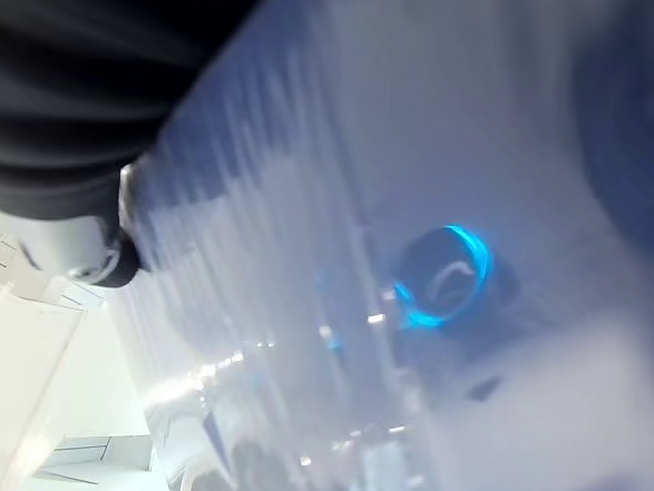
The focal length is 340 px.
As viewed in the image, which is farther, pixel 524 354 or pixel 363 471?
pixel 363 471

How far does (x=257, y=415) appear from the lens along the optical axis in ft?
0.506

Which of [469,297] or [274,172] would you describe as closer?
[469,297]

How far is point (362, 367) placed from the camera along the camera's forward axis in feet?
0.387

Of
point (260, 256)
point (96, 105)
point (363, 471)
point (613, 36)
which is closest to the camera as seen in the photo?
point (613, 36)

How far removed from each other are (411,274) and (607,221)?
0.072 metres

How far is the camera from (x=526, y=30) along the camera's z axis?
0.440 ft

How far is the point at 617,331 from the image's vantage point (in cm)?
11.5

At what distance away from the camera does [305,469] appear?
0.457 feet

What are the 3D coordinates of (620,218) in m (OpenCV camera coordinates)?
(0.100, -0.009, 0.115)

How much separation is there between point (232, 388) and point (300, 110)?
0.135 meters

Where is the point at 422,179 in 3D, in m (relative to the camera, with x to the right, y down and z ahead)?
(0.034, -0.023, 0.120)

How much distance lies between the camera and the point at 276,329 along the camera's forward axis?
5.95 inches

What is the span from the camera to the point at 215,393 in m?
0.180

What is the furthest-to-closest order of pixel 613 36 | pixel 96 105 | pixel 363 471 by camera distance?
pixel 96 105, pixel 363 471, pixel 613 36

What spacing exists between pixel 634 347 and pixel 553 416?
0.138 ft

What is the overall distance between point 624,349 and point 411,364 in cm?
7.4

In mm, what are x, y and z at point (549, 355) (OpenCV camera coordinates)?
(70, 35, 104)

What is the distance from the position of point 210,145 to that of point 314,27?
87mm

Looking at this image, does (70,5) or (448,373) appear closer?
(448,373)

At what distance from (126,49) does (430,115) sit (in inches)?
5.74

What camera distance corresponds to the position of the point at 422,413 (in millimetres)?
110

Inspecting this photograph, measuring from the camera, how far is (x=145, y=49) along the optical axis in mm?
171
